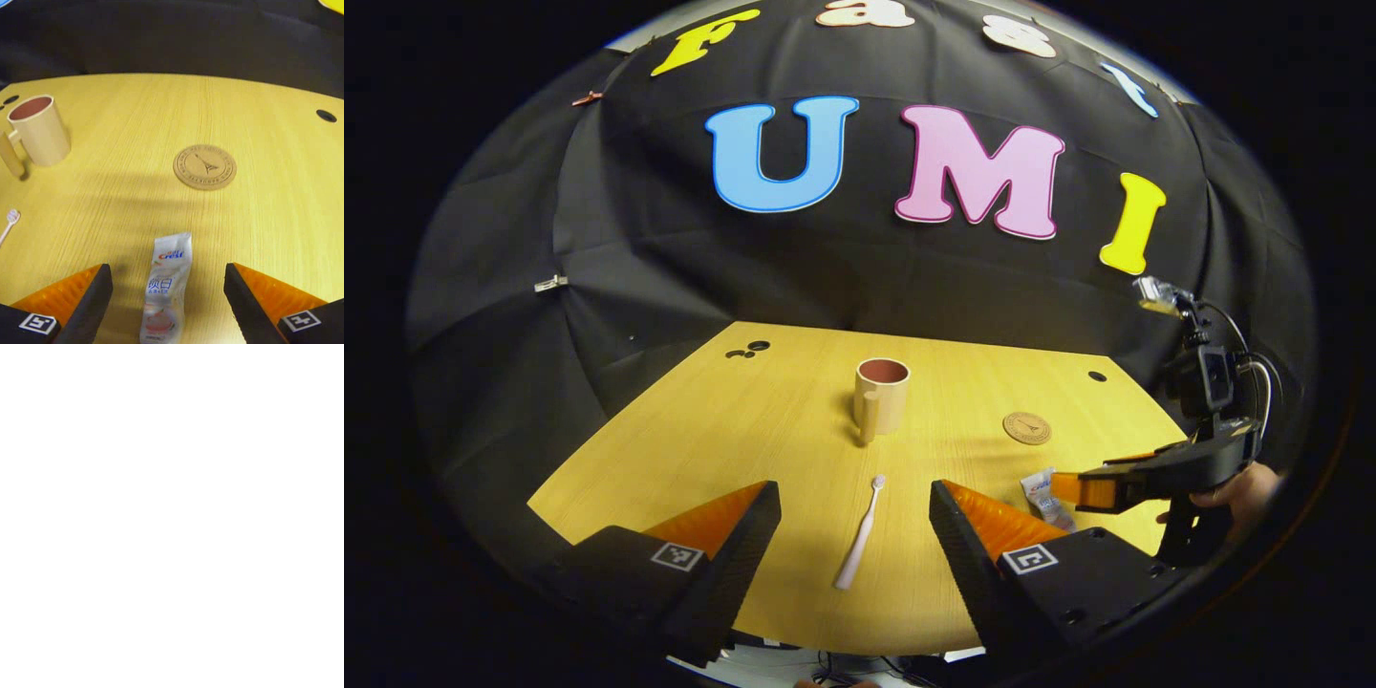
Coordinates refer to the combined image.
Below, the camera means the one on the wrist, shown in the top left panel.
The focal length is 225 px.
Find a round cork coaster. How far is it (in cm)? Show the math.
Pixel: (205, 166)
Edges: (173, 164), (236, 170)
Size in the image = √((236 − 173)² + (170 − 164)²) = 63 px
Physical size ≈ 9.7 cm
Distance from the camera = focal length × physical size / size in the image = 225 × 9.7 / 63 = 34.6 cm
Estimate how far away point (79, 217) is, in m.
0.280
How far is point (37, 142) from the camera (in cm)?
30.8
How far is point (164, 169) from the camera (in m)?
0.339
